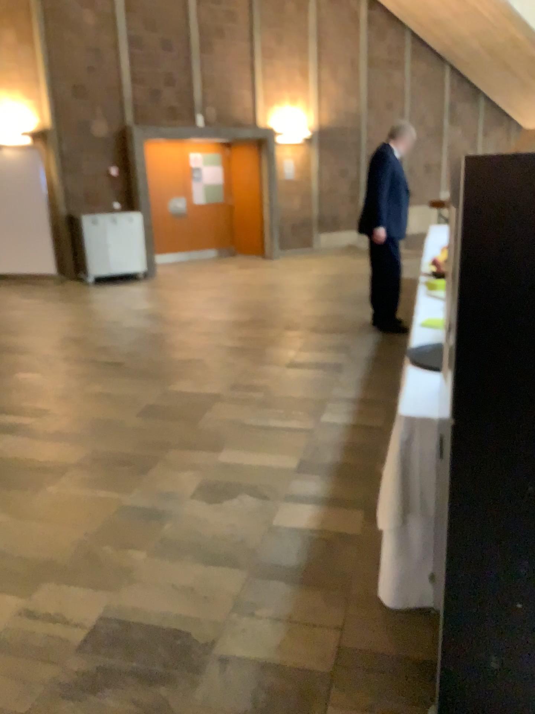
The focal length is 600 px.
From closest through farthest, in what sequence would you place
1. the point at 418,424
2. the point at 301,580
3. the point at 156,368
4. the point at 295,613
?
the point at 418,424
the point at 295,613
the point at 301,580
the point at 156,368

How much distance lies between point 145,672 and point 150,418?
211cm

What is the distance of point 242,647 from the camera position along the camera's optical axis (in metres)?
1.99

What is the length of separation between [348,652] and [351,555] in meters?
0.52

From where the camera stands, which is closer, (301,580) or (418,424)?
(418,424)

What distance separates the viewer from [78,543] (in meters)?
2.59

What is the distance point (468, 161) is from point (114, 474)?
255 cm

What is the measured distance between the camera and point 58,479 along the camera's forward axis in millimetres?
3146

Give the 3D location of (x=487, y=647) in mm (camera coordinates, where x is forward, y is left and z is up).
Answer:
(1409, -514, -684)

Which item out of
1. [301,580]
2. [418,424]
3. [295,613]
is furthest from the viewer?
[301,580]

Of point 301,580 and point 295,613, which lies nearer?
point 295,613

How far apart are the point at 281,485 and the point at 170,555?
72 cm

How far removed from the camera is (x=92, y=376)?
4.68 metres

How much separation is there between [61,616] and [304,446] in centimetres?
163

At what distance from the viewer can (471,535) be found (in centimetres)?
134

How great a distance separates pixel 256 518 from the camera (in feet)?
8.96

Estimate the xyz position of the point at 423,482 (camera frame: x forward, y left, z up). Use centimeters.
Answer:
(206, -53, -44)

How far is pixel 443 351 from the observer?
1647 millimetres

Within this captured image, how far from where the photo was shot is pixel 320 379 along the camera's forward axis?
4.48 m

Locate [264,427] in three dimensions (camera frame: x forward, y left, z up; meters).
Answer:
(3.71, 0.02, -0.44)

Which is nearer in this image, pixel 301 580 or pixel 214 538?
pixel 301 580

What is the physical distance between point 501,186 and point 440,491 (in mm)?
784

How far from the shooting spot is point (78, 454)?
11.2 feet
